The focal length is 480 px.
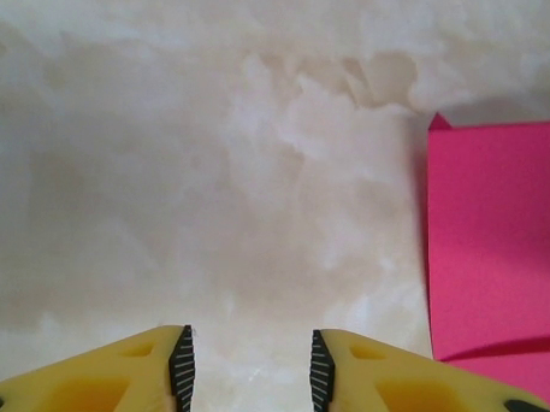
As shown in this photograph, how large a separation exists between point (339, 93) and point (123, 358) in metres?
0.142

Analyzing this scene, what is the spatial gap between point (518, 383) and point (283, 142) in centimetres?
15.0

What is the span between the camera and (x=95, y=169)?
14.6cm

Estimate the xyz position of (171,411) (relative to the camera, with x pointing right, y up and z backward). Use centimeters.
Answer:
(-1.7, -3.4, -7.9)

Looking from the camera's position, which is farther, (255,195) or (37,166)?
(255,195)

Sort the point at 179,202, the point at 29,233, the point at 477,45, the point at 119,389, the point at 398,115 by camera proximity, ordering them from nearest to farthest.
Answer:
the point at 119,389 → the point at 29,233 → the point at 179,202 → the point at 398,115 → the point at 477,45

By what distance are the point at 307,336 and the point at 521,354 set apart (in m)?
0.103

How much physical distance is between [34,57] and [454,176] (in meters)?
0.162

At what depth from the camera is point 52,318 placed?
140mm

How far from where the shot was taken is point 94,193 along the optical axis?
14.6 cm

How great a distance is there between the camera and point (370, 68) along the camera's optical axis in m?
0.197

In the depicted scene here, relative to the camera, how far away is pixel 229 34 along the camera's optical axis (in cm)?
16.8

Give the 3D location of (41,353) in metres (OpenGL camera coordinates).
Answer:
(-0.069, -0.044, -0.139)

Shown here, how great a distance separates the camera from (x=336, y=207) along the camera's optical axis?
0.187m

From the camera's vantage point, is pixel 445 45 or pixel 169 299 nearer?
pixel 169 299

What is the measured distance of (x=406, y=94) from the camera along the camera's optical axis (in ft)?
0.672

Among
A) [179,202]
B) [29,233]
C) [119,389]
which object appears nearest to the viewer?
[119,389]

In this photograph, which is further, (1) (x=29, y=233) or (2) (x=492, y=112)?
(2) (x=492, y=112)

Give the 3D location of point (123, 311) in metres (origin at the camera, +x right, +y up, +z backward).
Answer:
(-0.048, -0.033, -0.150)

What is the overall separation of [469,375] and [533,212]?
0.509 ft

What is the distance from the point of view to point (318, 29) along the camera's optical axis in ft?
0.609

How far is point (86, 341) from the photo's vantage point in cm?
14.4
